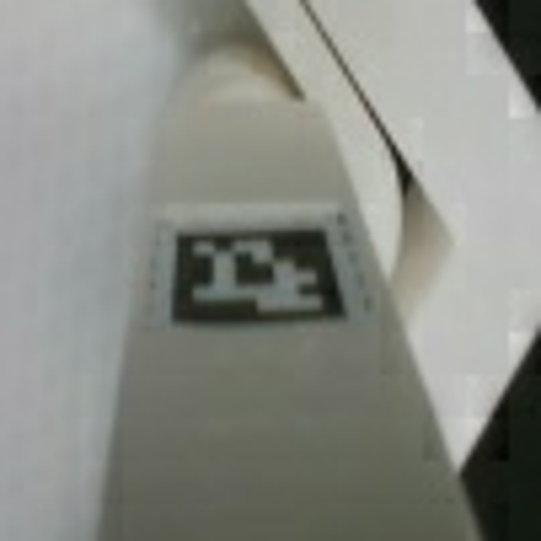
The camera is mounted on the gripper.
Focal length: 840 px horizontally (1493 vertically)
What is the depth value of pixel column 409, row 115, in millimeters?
Pixel column 409, row 115 lies at roughly 162 mm from the camera.
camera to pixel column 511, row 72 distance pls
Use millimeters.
The estimated depth of pixel column 511, row 72 from the camera is 163 mm.
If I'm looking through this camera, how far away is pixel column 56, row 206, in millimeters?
The range from the camera to pixel column 56, row 206 is 182 mm.
